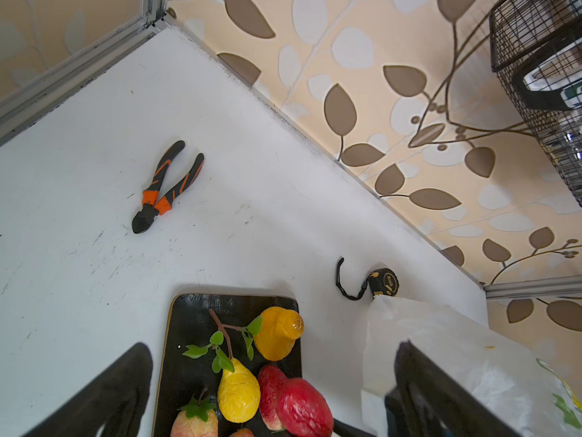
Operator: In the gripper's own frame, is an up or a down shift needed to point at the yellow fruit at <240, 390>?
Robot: down
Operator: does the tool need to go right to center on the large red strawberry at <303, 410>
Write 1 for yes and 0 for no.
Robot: 1
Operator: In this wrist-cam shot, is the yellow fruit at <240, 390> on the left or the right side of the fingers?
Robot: left
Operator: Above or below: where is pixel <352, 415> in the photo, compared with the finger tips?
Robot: below
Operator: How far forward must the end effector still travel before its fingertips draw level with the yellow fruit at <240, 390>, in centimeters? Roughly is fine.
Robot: 11 cm
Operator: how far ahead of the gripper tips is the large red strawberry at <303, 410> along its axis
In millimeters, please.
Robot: 78 mm
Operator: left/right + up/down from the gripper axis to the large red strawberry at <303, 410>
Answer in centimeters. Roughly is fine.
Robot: 3 cm right and 19 cm down
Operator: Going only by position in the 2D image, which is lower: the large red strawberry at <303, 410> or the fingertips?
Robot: the large red strawberry at <303, 410>
